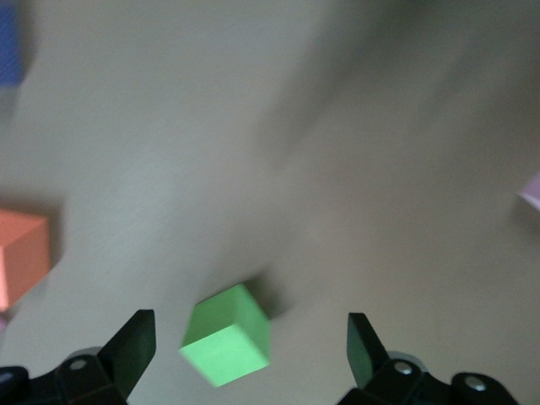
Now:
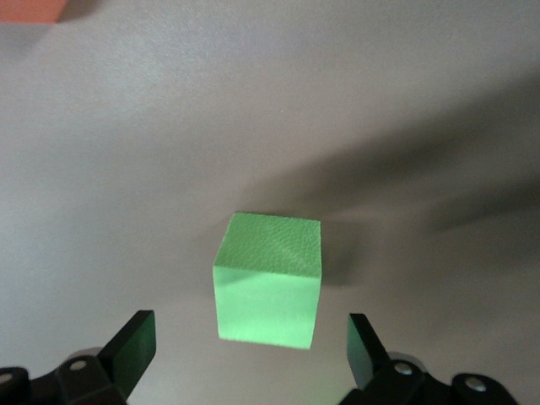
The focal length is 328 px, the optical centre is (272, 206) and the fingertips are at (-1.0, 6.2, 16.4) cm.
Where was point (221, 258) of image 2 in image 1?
[188, 339]
